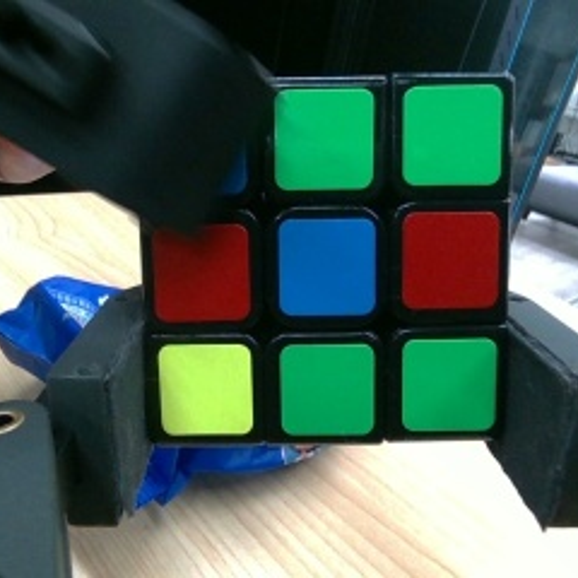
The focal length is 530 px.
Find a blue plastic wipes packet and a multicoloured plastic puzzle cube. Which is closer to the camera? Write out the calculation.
Blue plastic wipes packet: pixel (37, 328), depth ≈ 21.4 cm
Multicoloured plastic puzzle cube: pixel (326, 299), depth ≈ 8.2 cm
Compare the depths: 8.2 < 21.4
Closer to the camera: multicoloured plastic puzzle cube
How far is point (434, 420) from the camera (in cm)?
8.4
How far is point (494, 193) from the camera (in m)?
0.080
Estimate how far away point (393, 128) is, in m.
0.079
